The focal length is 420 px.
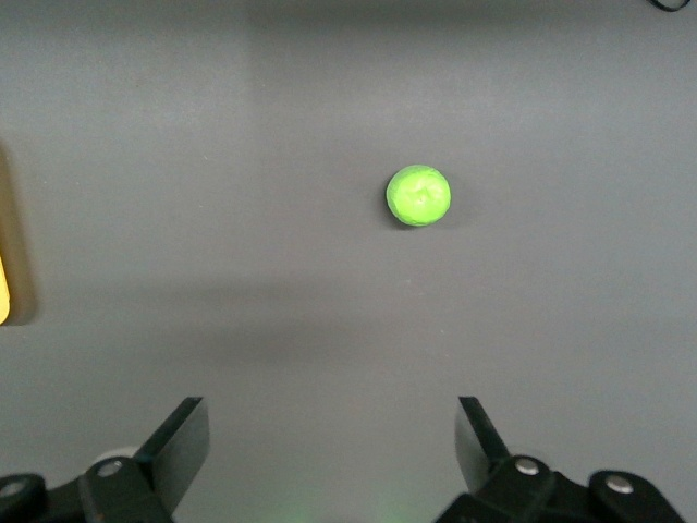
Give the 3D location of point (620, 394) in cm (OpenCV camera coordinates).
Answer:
(37.9, 18.6, 58.9)

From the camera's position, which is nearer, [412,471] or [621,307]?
[621,307]

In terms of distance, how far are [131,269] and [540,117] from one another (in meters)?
0.56

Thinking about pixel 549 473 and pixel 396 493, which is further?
pixel 396 493

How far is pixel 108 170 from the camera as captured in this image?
53.6 centimetres

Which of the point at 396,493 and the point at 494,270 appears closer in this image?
the point at 494,270

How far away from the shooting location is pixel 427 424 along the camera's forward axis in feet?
1.98

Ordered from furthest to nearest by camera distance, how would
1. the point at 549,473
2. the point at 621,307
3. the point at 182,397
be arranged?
1. the point at 182,397
2. the point at 621,307
3. the point at 549,473

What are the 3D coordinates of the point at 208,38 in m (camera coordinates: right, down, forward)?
(-0.171, -0.269, 0.500)

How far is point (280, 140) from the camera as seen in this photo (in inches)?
20.61

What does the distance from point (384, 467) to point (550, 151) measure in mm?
494

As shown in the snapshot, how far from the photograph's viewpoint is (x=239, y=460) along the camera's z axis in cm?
62.3

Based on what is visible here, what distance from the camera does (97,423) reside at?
2.011 ft

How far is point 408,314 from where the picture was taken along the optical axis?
0.57 meters

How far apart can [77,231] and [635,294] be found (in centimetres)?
74.6

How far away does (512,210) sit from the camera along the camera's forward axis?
1.760 ft

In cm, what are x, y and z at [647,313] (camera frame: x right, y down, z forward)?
(39.9, 6.7, 56.2)

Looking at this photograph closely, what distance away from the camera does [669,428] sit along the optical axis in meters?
0.60

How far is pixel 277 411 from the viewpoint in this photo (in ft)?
1.98

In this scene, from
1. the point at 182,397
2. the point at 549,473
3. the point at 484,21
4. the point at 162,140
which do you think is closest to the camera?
the point at 549,473

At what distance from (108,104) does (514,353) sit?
62.0 cm

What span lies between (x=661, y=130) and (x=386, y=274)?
0.38 m

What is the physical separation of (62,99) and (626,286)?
2.500ft
